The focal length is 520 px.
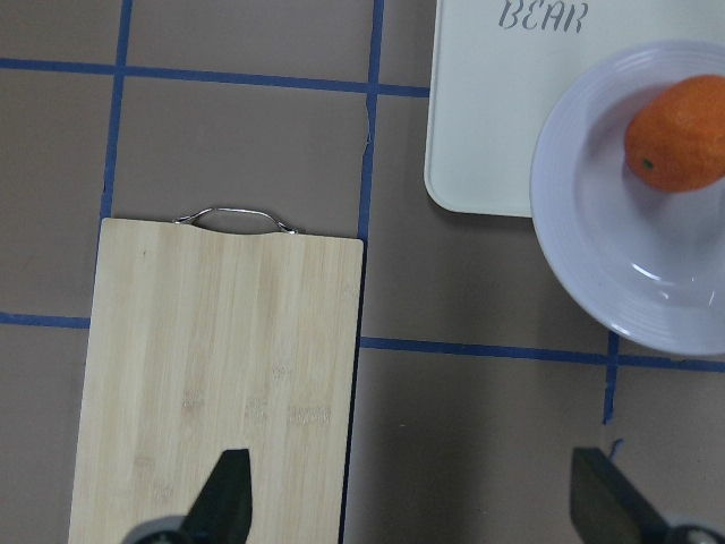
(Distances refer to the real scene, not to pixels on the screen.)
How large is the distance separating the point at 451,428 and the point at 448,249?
0.541ft

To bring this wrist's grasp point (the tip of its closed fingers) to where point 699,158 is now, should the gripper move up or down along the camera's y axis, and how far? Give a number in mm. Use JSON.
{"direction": "up", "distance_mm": 131}

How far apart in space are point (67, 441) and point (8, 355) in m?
0.096

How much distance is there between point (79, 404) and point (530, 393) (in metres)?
0.414

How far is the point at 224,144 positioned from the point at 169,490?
316mm

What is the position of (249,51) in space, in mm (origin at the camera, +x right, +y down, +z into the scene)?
(-111, -207, 494)

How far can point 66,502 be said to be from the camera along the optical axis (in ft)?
1.563

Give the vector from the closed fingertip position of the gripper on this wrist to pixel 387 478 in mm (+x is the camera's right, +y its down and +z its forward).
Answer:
(7, 132, 319)

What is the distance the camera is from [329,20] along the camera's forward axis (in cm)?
49.6

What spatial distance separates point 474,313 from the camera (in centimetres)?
48.6

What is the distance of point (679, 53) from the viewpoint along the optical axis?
34.8cm

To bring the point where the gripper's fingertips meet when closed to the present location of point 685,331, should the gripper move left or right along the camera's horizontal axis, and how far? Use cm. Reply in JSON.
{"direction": "right", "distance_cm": 21.1}

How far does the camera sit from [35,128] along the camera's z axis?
1.603 feet

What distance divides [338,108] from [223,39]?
0.127 metres

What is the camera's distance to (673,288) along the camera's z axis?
39.1 centimetres

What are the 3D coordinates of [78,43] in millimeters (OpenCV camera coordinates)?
(-272, -214, 492)

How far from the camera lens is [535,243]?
0.489 m

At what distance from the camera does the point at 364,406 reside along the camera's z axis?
1.581ft

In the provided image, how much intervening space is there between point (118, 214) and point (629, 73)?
0.436m

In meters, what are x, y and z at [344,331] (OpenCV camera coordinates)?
(-0.020, 0.054, 0.471)

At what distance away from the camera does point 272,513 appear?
0.463 m

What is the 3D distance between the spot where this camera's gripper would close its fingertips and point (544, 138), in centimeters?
26.6
